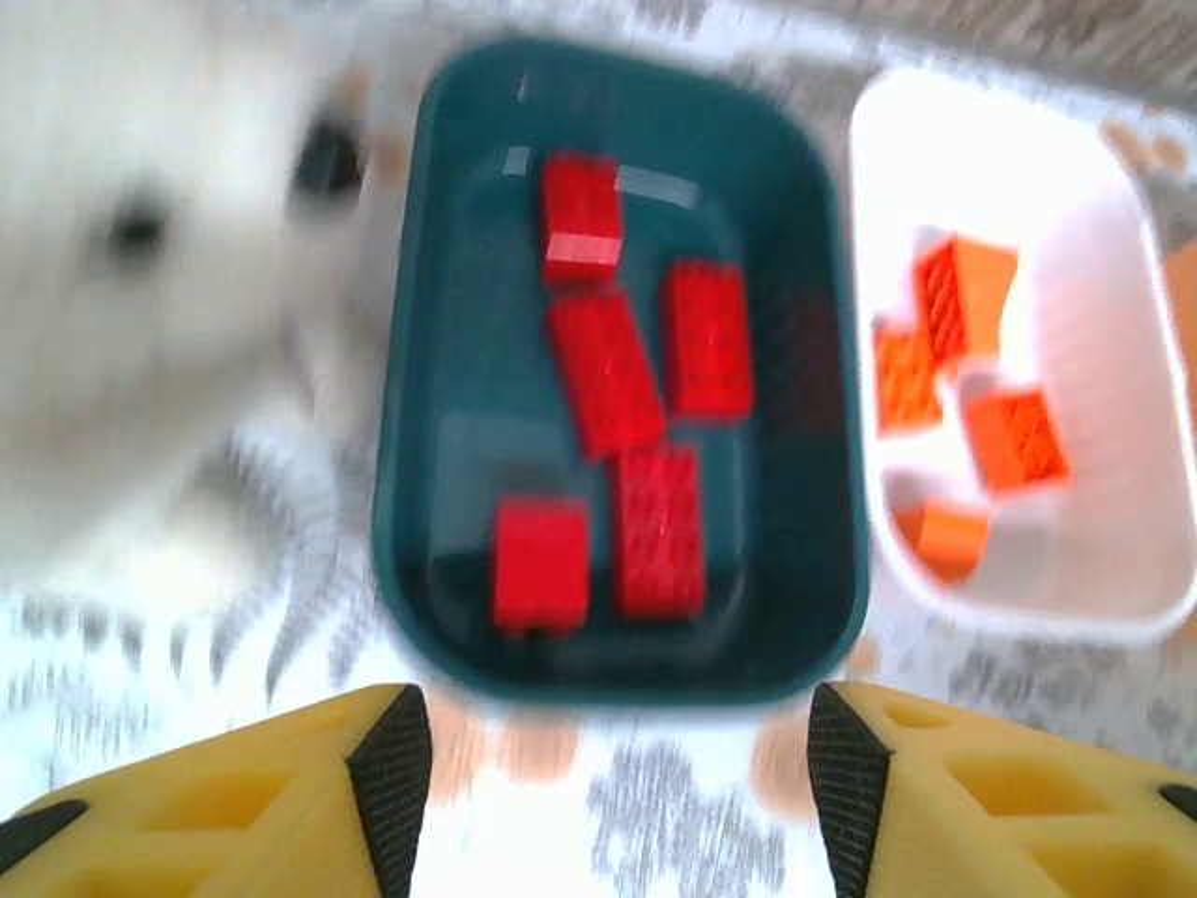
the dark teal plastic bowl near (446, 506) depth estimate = 278 mm
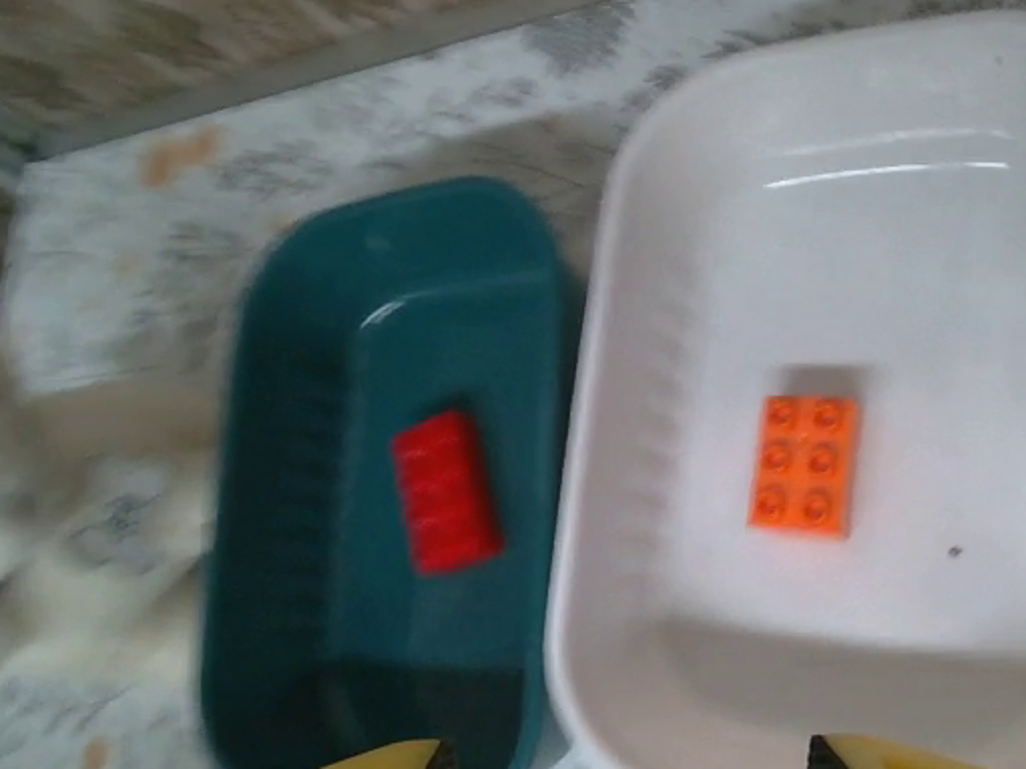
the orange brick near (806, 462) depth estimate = 273 mm
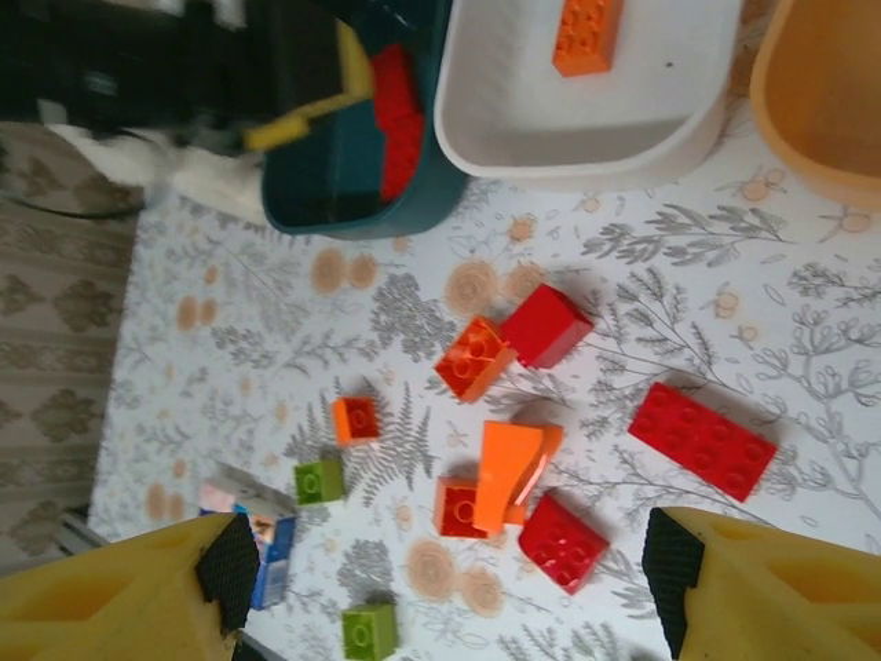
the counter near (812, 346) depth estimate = 259 mm
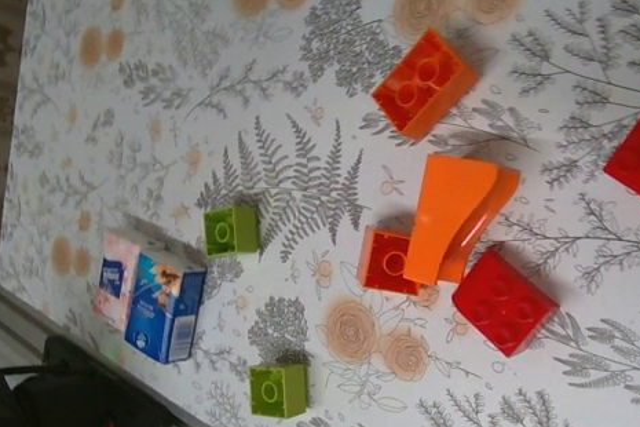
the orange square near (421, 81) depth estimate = 281 mm
